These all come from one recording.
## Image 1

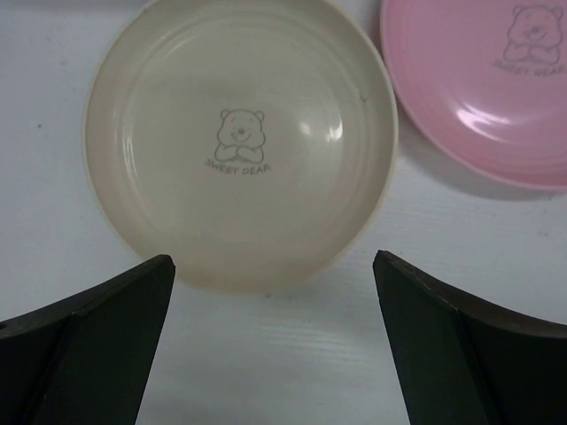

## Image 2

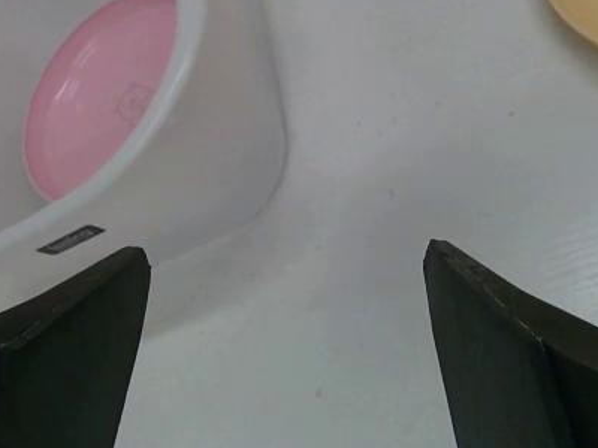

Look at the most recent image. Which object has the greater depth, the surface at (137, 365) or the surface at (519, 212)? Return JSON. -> {"estimate": "surface at (137, 365)"}
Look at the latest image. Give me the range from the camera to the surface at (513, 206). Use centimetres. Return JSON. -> {"estimate_cm": 33.3}
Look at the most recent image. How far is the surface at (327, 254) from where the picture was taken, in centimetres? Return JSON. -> {"estimate_cm": 38.5}
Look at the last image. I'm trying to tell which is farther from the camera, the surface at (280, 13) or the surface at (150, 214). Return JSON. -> {"estimate": "surface at (280, 13)"}
